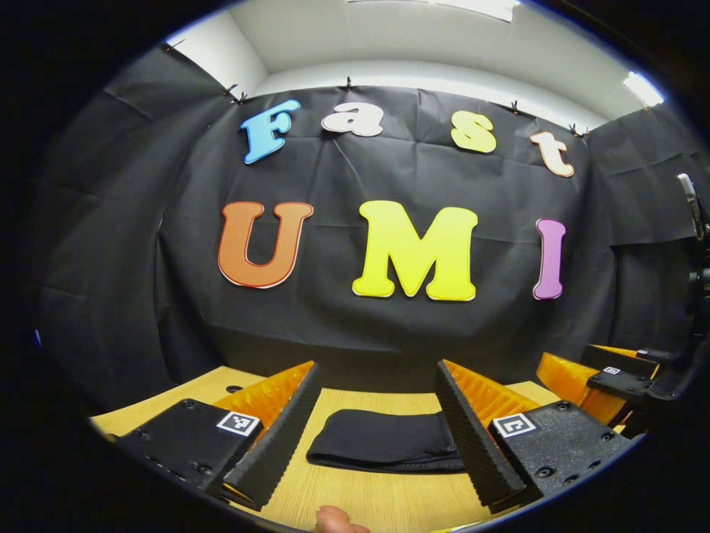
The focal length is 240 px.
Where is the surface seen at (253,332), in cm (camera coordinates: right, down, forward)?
(-30.9, 21.7, 63.7)

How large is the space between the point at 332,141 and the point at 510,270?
0.71m

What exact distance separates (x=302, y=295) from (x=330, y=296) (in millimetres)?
79

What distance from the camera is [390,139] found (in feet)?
2.10

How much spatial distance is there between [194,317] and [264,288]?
32.3 centimetres

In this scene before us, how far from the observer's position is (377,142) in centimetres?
64.0

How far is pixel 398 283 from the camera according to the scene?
0.60 m

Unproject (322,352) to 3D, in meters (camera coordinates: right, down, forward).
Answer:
(-0.095, 0.267, 0.613)

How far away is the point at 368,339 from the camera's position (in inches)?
23.63

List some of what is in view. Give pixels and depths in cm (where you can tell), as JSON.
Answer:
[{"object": "dark stand", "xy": [700, 252]}, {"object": "black cloth wall", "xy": [394, 334], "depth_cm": 59.1}, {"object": "dark jeans", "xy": [385, 442]}, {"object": "light wooden table", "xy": [387, 500]}]

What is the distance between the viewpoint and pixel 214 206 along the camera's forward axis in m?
0.68

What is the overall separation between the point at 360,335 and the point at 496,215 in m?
0.56

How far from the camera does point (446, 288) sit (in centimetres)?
58.8

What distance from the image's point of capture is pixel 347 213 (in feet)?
2.08

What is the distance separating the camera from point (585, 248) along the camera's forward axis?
534mm
